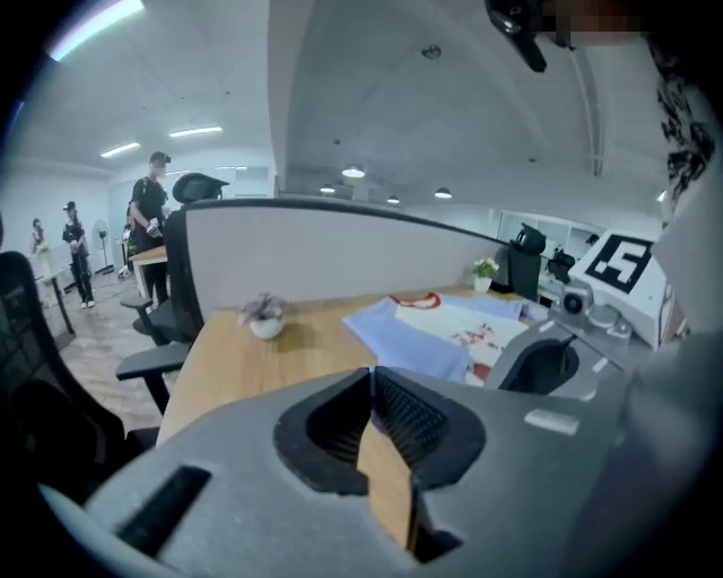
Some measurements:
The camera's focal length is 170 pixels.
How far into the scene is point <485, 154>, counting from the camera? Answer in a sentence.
By my estimate, point <485, 154> is 3266 millimetres from the camera.
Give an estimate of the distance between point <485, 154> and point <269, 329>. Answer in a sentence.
In the real scene, point <485, 154> and point <269, 329> are separated by 5638 millimetres, point to point.
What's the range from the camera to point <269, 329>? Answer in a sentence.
The camera sees point <269, 329> at a depth of 271 millimetres.
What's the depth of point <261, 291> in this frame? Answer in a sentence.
The z-distance from the camera to point <261, 291> is 387 millimetres.
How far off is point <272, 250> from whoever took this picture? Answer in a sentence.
From the viewpoint of this photo, point <272, 250> is 368 millimetres away.
